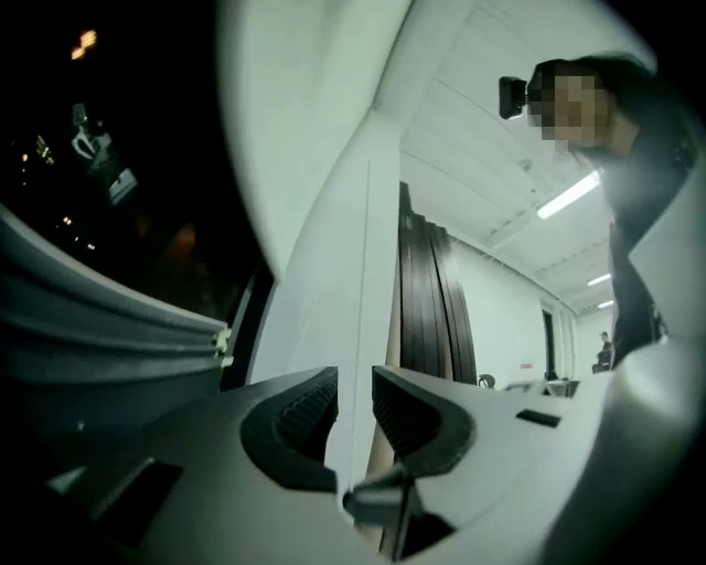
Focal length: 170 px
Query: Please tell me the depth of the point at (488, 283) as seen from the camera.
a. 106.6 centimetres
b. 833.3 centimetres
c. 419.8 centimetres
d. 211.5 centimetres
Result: d
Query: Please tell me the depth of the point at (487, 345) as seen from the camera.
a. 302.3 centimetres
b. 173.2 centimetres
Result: b
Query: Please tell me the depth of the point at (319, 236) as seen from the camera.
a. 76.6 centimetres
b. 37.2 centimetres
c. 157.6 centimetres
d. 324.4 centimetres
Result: b
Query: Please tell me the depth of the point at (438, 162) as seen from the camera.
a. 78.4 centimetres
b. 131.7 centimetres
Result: b
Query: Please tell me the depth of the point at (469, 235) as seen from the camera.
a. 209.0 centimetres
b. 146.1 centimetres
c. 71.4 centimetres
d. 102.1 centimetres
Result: a
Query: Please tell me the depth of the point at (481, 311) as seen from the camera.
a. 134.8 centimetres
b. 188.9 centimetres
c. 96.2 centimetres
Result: b
